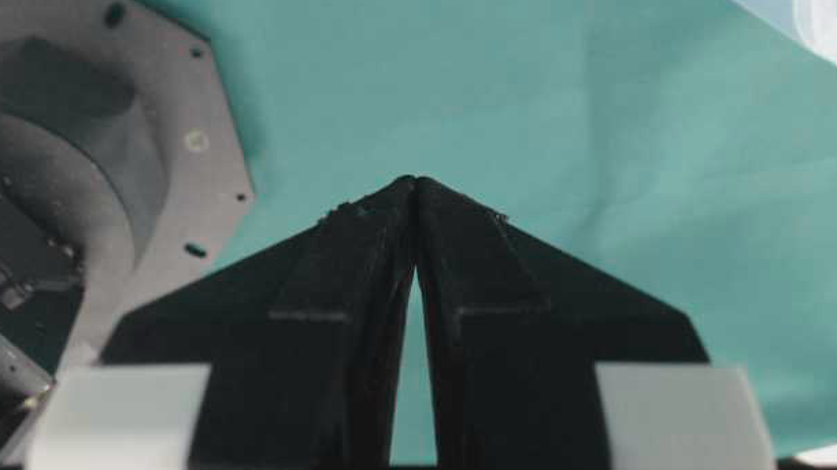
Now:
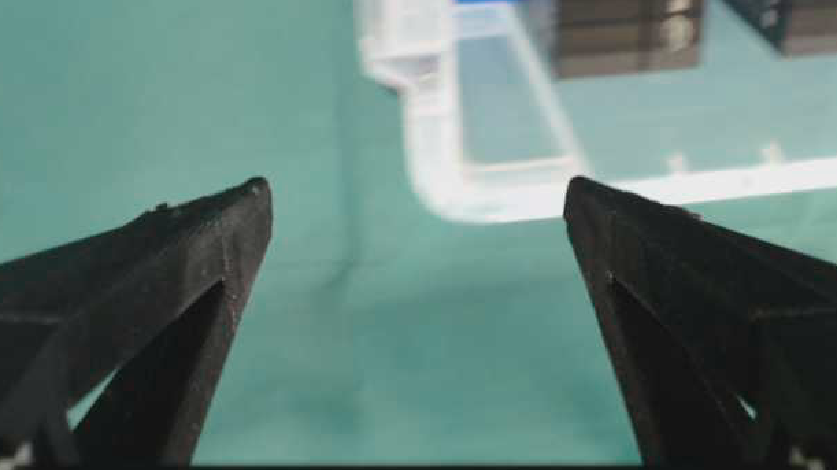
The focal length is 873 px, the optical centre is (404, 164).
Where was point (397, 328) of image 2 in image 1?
[644, 265]
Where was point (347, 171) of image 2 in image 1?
[602, 109]
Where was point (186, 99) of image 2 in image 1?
[458, 53]
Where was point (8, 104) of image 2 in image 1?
[294, 77]
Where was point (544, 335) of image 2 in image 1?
[781, 257]
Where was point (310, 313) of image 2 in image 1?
hidden
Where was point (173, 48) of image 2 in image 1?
[448, 4]
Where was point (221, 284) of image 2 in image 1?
on the gripper
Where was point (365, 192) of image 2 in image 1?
[618, 129]
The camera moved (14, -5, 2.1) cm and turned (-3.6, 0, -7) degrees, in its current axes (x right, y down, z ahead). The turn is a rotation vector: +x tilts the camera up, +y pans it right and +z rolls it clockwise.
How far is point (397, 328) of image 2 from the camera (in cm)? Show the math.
Same point in image 1: (644, 265)
Lens distortion: small
Corrected for the turn = (644, 265) rotated by (3.6, 0, 7) degrees = (632, 238)
Shift in x = 632 - 397 = 235 px
Pixels from centre = 632 - 404 = 228 px
Depth = (focal length · move right - pixels from centre · move ahead) / shift = (873 · 14 - 228 · 2.1) / 235 = (12222 - 478.8) / 235 = 11743.2 / 235 = 50.0 cm
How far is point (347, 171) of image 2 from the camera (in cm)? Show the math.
Same point in image 1: (602, 109)
Lens distortion: small
Corrected for the turn = (602, 109) rotated by (3.6, 0, 7) degrees = (612, 79)
Shift in x = 612 - 347 = 265 px
Pixels from centre = 612 - 404 = 208 px
Depth = (focal length · move right - pixels from centre · move ahead) / shift = (873 · 14 - 208 · 2.1) / 265 = (12222 - 436.8) / 265 = 11785.2 / 265 = 44.5 cm
